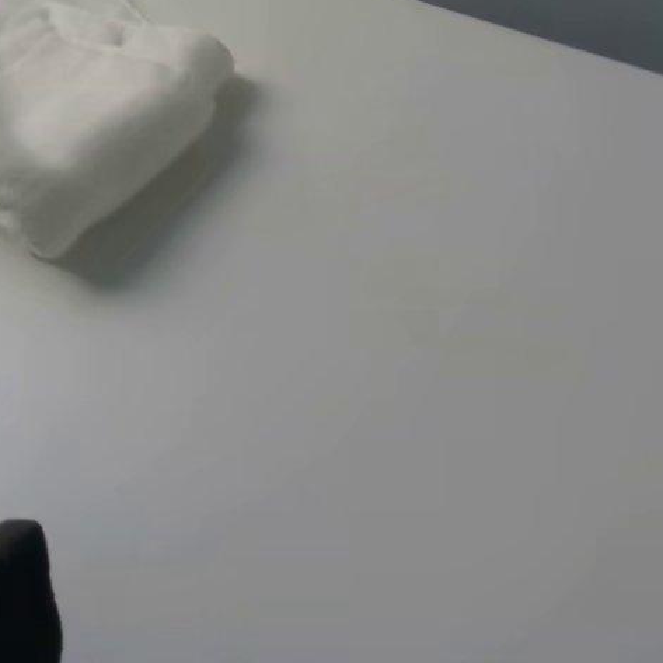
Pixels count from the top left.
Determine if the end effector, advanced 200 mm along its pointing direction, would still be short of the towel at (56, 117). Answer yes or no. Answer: Yes.
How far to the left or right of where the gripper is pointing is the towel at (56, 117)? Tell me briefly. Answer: Roughly 162 mm left for the towel at (56, 117).
